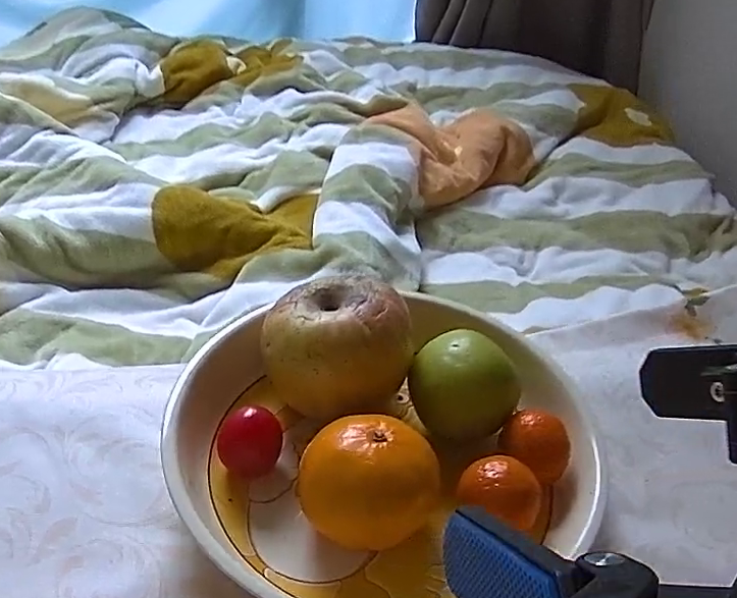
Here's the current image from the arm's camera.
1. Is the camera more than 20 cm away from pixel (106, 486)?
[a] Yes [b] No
[a]
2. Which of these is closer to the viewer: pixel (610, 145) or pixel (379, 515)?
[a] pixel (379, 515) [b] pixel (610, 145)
[a]
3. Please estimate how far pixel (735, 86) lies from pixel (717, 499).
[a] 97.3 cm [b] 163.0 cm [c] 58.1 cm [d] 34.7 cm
[a]
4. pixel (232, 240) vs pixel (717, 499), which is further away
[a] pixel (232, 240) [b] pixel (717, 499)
[a]
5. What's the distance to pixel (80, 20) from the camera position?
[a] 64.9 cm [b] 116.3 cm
[b]
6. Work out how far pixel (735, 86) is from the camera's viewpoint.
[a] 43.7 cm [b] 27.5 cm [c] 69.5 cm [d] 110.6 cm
[d]
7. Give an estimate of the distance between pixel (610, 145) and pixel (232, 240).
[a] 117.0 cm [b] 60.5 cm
[b]
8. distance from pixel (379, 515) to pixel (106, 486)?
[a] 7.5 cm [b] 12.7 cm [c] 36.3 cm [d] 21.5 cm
[b]
